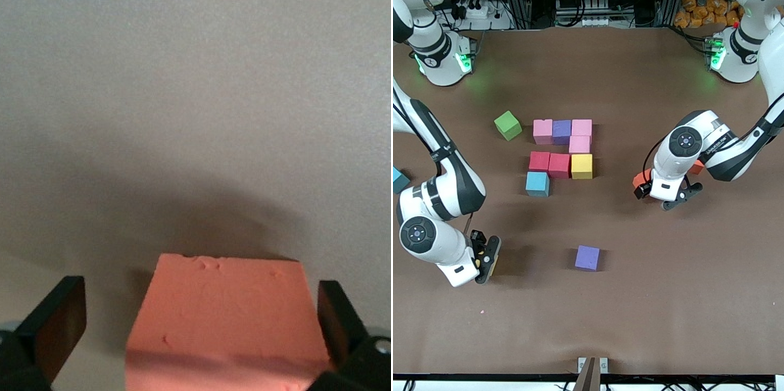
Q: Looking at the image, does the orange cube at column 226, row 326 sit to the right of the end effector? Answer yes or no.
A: yes
